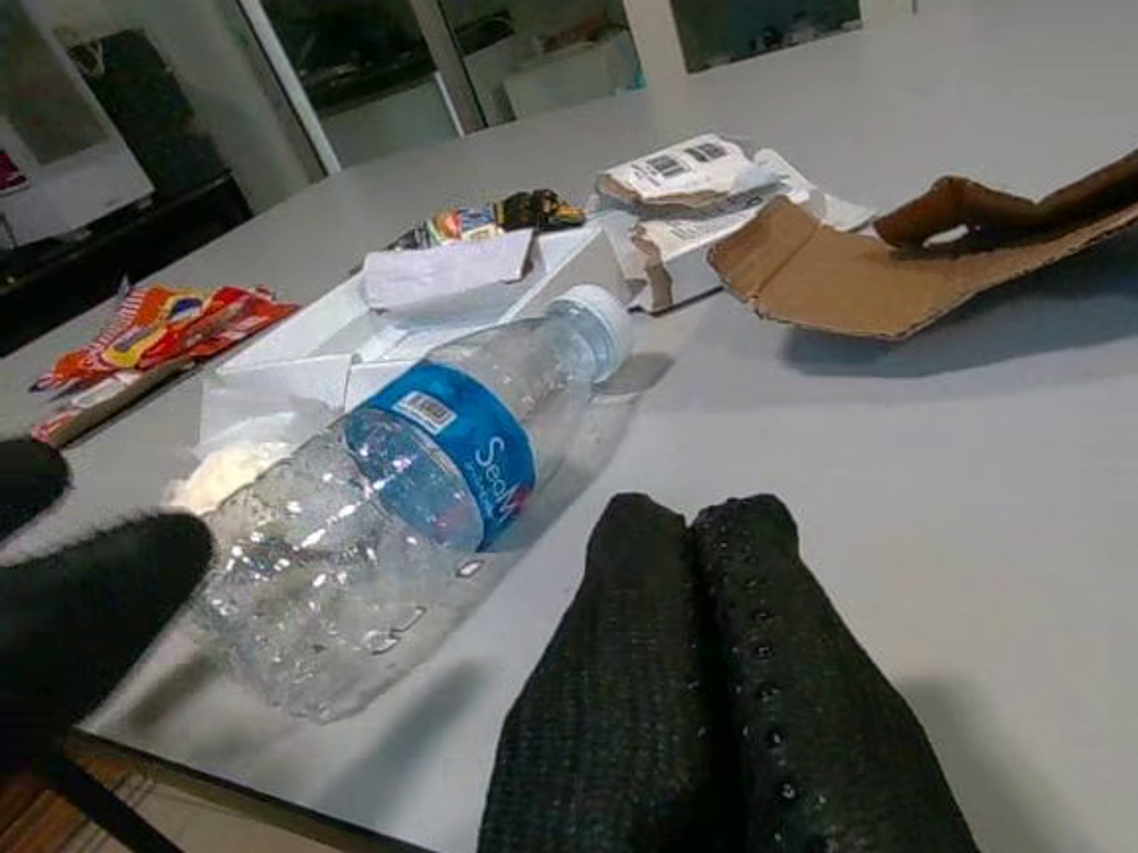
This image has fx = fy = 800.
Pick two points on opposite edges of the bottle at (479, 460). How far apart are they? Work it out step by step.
Actual span ≈ 15.2 cm
Endpoints: (223, 657), (631, 344)
Span in the image = √((631 - 223)² + (657 - 344)²) = 514 px
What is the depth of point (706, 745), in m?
0.061
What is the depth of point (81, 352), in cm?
51.8
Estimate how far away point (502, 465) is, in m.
0.214
